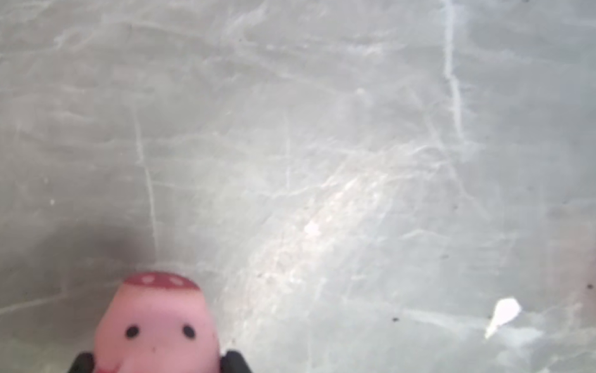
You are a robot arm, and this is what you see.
Operator: does the point at (228, 71) sit closer to the lens than the point at (424, 183) does
(Y/N)
Robot: Y
Operator: depth of the point at (411, 94)
I need it in meters. Leave out the unit.
Robot: 0.139
Operator: What's the z-distance of the point at (398, 361) from the camera (meters)? Leave out the unit.
Robot: 0.152
Operator: Looking at this photo, what's the depth of the point at (565, 360) (meters)? Leave out the unit.
Robot: 0.172
Operator: How far off is the point at (223, 152) from the point at (250, 335) (meters)? Leave out the unit.
Robot: 0.051
Operator: what is distance of the point at (223, 152) to the camera
I need it in meters. Leave out the unit.
Robot: 0.121
Operator: Give the 3D distance separating the point at (411, 94) and the point at (424, 183). I need it in meters. Leave out the unit.
Robot: 0.025
